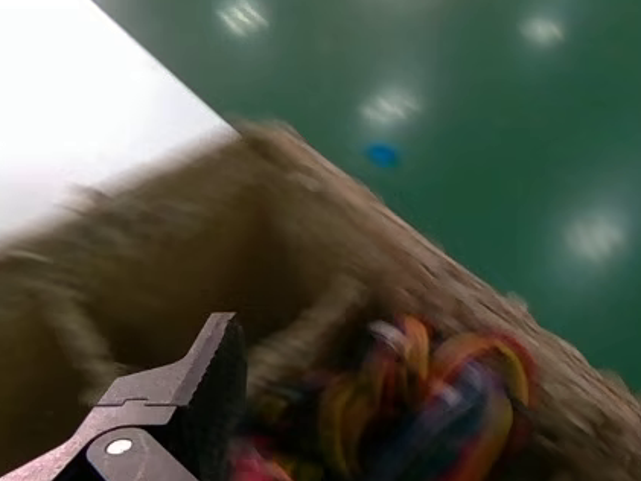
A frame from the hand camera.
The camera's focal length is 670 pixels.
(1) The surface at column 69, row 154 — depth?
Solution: From the look of it, the surface at column 69, row 154 is 67.6 cm from the camera.
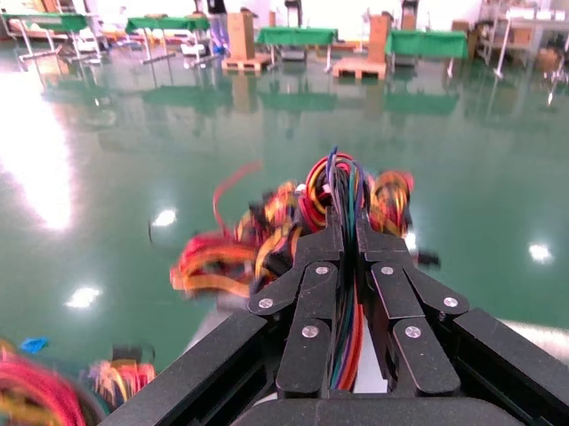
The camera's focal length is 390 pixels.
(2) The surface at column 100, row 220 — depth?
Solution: From the look of it, the surface at column 100, row 220 is 233.4 cm from the camera.
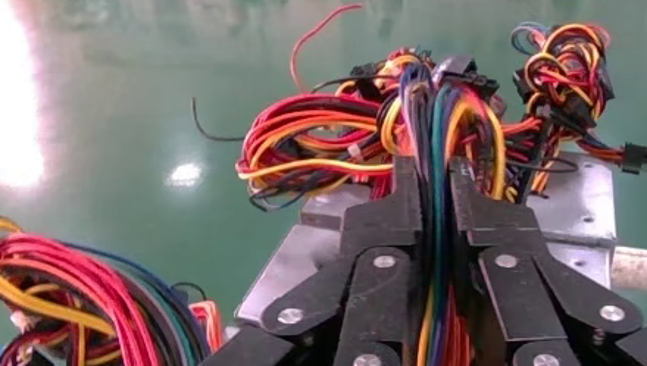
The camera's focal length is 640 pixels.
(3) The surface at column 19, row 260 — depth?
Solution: From the look of it, the surface at column 19, row 260 is 21.2 cm from the camera.
